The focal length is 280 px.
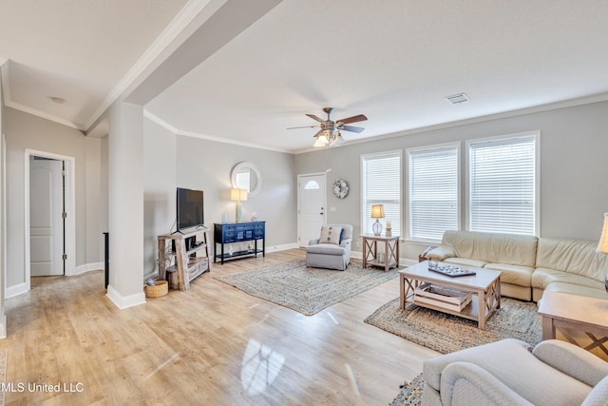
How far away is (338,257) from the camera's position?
502cm

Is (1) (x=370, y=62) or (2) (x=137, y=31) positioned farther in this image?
(1) (x=370, y=62)

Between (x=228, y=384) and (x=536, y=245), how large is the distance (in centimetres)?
429

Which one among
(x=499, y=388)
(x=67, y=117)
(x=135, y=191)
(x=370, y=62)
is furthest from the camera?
(x=67, y=117)

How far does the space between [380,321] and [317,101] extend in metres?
2.80

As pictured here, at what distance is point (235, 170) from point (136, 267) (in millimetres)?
3239

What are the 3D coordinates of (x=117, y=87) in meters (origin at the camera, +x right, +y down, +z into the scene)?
(-2.14, -1.32, 3.21)

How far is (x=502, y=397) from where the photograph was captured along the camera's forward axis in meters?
1.09

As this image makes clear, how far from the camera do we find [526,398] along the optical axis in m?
1.22

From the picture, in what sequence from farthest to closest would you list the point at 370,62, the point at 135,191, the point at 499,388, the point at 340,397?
the point at 135,191, the point at 370,62, the point at 340,397, the point at 499,388

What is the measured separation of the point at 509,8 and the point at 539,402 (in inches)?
94.3

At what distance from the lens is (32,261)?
461 cm

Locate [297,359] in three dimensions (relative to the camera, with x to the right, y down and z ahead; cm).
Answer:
(-5, 127, 227)

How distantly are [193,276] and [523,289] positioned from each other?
457 cm

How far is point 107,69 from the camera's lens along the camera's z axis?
9.25 feet

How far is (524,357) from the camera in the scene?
1.46m

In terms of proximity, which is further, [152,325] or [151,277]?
[151,277]

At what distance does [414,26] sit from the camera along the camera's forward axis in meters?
2.17

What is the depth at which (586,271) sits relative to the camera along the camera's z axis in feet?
11.0

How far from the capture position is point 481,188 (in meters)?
4.66

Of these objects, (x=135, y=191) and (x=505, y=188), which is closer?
(x=135, y=191)

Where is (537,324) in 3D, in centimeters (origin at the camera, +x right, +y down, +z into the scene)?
(235, 123, 283)

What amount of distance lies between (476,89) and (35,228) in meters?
6.87
